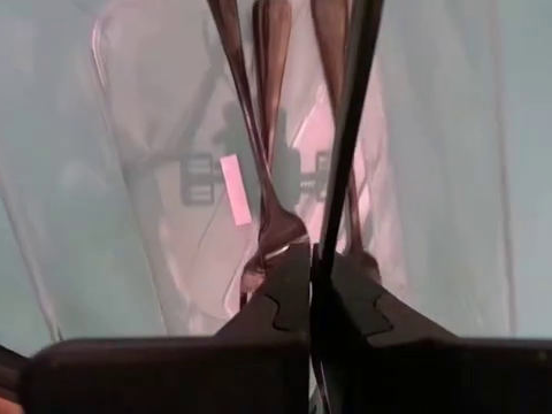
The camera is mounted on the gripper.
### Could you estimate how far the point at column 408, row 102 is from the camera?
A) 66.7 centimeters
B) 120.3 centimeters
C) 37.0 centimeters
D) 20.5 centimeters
D

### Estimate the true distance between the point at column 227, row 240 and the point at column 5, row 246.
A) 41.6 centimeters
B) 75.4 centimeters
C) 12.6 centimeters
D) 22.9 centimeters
C

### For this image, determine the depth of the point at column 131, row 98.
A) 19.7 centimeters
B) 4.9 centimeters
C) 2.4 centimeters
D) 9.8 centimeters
A

